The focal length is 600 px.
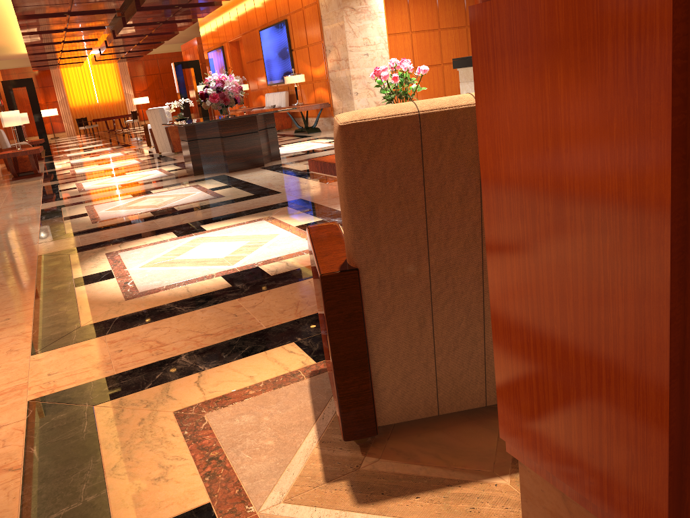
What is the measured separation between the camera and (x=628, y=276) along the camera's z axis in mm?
755

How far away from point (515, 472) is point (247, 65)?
17.3 metres

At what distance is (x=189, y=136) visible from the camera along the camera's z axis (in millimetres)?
8308

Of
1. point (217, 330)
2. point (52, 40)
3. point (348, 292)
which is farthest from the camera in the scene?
point (52, 40)

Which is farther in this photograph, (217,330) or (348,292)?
(217,330)

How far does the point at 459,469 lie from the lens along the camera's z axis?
5.24ft

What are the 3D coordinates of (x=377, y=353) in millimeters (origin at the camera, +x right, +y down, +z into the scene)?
(88, 327, 1647)

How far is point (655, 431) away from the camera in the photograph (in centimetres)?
77

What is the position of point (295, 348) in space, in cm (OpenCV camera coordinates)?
(-20, 47, 247)

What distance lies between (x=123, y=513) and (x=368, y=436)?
69 cm

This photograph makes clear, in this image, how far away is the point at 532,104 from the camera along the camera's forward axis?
0.84 meters

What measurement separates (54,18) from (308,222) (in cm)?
1244

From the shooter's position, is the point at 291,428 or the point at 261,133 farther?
the point at 261,133

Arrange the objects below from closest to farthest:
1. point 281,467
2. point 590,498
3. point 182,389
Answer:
1. point 590,498
2. point 281,467
3. point 182,389

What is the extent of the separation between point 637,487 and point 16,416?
7.07ft

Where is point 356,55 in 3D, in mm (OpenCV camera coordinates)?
(224, -3619, 12052)

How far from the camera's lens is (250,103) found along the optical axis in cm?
1942

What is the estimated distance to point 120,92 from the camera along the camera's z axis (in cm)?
3276

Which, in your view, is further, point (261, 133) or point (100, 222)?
point (261, 133)

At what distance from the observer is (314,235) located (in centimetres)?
183

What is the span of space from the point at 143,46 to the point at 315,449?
24.3 meters

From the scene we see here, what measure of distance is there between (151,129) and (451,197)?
11987 millimetres

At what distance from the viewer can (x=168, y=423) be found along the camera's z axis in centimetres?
202
